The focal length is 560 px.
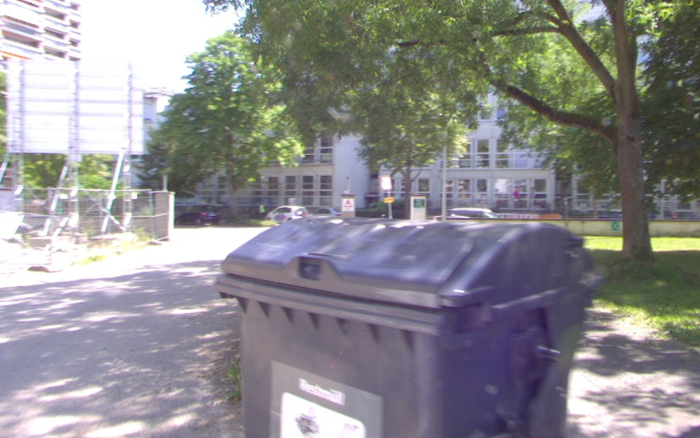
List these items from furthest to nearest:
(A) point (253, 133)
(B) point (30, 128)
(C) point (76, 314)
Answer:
(A) point (253, 133)
(B) point (30, 128)
(C) point (76, 314)

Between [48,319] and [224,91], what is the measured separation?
34.4 metres

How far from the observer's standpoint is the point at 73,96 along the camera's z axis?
75.8 ft

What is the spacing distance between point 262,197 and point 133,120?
102ft

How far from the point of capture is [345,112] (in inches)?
553

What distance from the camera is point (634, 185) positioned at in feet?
34.2

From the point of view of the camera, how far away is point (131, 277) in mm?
12844

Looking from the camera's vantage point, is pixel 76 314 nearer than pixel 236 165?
Yes

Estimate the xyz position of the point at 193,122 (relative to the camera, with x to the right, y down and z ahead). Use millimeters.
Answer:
(-10960, -6596, 40806)

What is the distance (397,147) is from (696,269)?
1029 cm

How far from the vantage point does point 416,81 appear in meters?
9.90

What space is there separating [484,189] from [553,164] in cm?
709

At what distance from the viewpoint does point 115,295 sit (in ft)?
33.6

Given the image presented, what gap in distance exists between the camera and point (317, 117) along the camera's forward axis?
11.7m

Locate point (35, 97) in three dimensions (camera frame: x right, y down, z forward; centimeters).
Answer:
(-1226, -460, 2306)

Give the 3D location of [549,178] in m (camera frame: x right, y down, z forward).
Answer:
(18.74, -3.65, 51.51)

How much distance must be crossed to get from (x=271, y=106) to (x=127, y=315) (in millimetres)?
4797

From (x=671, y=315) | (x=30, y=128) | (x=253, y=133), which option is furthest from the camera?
(x=253, y=133)

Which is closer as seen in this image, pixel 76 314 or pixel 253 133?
pixel 76 314

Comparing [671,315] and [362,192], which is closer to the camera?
[671,315]

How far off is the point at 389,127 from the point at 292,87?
682 cm

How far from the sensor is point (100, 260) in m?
16.5

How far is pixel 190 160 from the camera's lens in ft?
143
